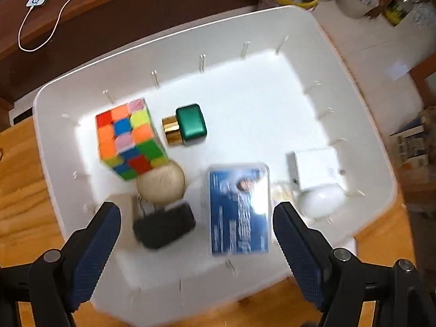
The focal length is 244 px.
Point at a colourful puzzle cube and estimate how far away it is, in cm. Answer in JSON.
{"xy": [131, 142], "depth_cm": 19.9}
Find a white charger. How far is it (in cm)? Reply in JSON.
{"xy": [317, 168], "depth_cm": 23.4}
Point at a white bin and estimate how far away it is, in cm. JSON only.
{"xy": [371, 131], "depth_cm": 19.1}
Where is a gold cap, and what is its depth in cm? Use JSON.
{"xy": [172, 130], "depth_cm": 23.9}
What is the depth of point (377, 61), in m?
1.018
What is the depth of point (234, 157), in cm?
26.2
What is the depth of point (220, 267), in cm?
22.8
